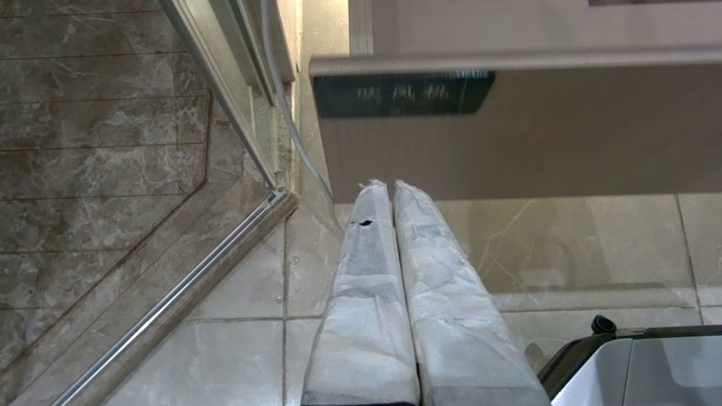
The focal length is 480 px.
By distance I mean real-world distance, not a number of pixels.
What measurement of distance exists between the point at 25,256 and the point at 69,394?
202 mm

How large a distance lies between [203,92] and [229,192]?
0.177 meters

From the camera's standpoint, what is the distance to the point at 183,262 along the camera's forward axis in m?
0.611

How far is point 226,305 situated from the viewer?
62.7 centimetres

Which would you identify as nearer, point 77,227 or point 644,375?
point 644,375

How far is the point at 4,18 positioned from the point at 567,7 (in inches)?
32.53

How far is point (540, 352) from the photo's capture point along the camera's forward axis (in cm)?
62.5

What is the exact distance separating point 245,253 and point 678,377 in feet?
1.659

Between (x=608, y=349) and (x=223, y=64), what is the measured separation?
412 millimetres

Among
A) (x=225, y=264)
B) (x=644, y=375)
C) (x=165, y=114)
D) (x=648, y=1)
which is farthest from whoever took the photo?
(x=165, y=114)

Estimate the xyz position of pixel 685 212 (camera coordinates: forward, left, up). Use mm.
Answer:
(687, -462, -15)

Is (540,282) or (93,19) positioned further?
(93,19)

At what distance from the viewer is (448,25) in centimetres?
47.4

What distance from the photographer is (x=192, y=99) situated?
28.01 inches

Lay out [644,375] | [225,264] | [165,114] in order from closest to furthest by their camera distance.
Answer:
[644,375]
[225,264]
[165,114]

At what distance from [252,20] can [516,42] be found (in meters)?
0.291

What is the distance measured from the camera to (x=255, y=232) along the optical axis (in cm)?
63.7

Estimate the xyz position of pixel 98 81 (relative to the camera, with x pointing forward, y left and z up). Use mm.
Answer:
(712, 406, 185)

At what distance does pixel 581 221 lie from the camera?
2.236ft

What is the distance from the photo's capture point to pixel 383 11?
47.8 cm

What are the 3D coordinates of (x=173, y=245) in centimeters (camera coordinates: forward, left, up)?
(62.5, 25.7, -5.9)

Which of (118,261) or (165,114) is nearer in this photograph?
(118,261)

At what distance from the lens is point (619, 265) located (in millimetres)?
663
